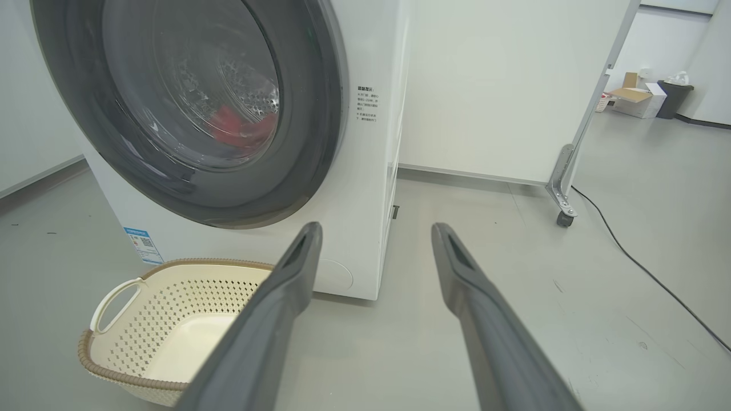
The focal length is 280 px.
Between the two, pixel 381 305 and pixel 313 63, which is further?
pixel 381 305

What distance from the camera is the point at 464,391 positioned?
0.462 m

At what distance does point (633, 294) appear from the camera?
25.61 inches

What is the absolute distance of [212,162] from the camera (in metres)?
0.454

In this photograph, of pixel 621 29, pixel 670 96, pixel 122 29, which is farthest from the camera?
pixel 670 96

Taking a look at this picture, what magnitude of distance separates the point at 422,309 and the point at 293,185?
39.2 cm

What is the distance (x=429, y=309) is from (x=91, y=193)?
112.2cm

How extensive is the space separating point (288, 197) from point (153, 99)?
295 mm

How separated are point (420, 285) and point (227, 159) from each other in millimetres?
477

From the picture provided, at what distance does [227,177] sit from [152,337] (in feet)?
1.025

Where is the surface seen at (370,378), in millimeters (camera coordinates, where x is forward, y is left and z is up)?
(471, -9, -296)

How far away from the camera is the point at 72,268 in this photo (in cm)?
64.1

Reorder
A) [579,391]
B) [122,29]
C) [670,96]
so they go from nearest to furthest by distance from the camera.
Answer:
[122,29] < [579,391] < [670,96]

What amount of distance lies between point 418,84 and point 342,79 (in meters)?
0.594

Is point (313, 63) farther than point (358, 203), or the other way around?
point (358, 203)

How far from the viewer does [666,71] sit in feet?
7.123

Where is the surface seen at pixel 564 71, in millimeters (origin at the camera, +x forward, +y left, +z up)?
(760, -551, 365)

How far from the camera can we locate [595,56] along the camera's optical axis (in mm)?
723

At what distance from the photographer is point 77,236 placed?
28.99 inches

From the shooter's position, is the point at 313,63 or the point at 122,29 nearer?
the point at 313,63

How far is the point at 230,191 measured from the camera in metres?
0.425

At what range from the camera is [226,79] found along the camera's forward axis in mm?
443

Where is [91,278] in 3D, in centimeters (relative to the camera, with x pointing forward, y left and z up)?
(62.0, 63.0, -17.2)
